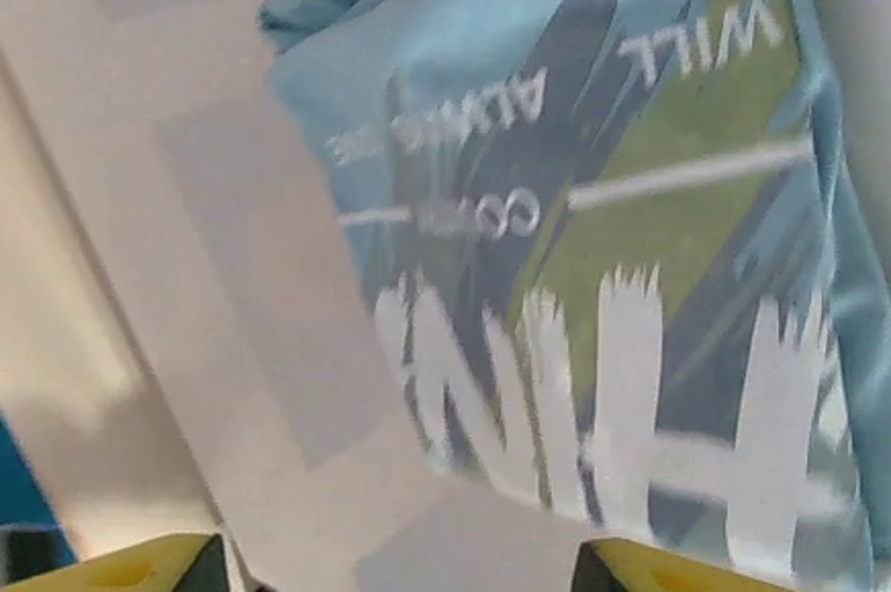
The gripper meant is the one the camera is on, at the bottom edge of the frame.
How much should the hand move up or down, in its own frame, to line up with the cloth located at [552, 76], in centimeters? up 2.5
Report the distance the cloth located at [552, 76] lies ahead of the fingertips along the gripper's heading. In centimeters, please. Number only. 15.4
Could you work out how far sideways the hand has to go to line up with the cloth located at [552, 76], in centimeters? right 4.2
